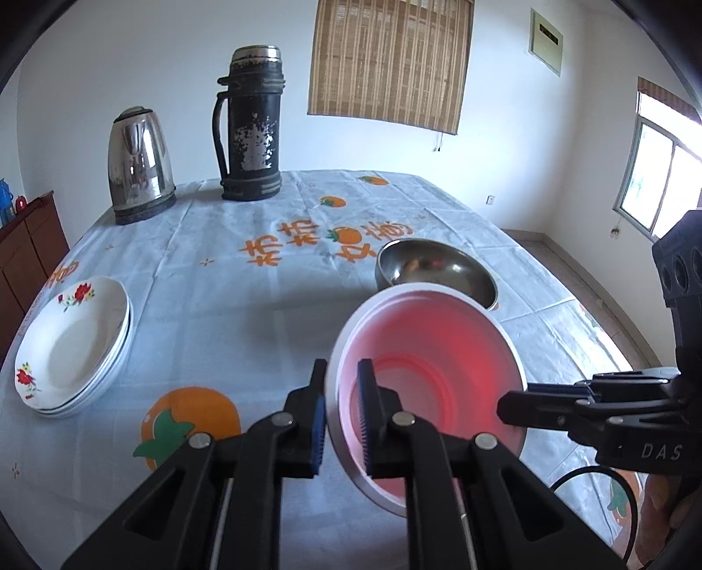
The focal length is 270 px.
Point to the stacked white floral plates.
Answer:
[75,347]

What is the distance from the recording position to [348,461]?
8.7 cm

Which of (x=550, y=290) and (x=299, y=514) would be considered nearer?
(x=299, y=514)

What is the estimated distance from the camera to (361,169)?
179.2 centimetres

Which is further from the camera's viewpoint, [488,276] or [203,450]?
[488,276]

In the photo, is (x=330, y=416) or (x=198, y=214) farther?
(x=198, y=214)

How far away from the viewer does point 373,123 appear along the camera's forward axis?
158.2cm

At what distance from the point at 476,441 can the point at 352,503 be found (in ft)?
0.41

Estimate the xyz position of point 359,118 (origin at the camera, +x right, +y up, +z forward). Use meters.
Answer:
(0.116, 1.260, 1.549)

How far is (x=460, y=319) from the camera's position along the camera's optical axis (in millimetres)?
147

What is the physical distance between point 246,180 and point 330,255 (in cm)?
27.3

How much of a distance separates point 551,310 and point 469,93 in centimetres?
213.2

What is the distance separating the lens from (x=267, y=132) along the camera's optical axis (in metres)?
0.43

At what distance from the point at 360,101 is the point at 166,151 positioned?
5.093 ft

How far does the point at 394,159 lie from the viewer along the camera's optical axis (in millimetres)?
1798

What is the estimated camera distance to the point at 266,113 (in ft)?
1.31

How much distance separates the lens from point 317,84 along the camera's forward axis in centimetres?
132.8

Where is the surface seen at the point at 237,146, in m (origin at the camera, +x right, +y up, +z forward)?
(-0.205, 0.297, 0.429)
